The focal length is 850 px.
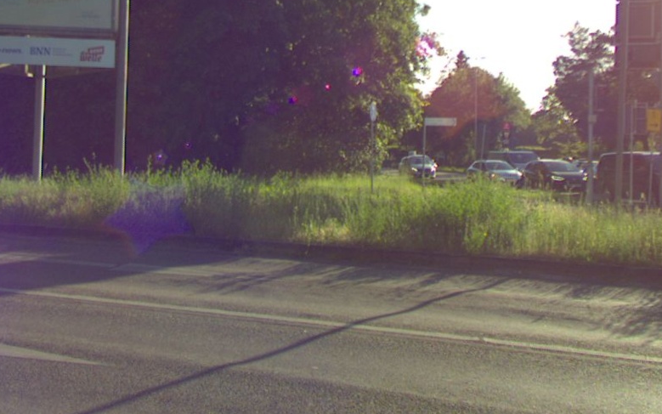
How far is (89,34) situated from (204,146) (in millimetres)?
18751

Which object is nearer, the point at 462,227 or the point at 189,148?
the point at 462,227

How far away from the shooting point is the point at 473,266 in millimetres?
9903

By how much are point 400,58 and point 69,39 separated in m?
23.1

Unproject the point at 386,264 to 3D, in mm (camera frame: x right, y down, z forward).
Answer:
(604, 632, 10092)

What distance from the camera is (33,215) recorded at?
12.0 m

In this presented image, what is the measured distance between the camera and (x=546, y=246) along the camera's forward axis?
10080 millimetres

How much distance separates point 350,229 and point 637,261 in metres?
3.42

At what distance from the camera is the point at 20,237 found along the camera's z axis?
38.0 ft

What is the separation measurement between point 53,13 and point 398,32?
21343mm

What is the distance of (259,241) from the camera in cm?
1067

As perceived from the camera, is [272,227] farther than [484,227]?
Yes

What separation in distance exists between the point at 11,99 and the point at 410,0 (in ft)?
54.6

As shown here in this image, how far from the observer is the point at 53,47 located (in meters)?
13.4

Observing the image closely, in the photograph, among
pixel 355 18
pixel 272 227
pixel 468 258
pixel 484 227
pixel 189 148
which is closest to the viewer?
pixel 468 258

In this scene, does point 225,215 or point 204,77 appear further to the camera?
point 204,77

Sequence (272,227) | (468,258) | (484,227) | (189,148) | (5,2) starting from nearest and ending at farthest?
(468,258) → (484,227) → (272,227) → (5,2) → (189,148)

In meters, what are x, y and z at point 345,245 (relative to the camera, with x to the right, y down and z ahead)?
(0.15, 0.45, 10.56)

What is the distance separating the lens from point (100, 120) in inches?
1202

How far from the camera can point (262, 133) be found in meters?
32.5

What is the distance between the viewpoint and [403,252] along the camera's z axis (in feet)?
33.5

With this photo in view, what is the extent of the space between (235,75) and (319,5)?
4278 millimetres

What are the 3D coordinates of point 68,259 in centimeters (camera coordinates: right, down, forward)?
(-304, 60, 960)
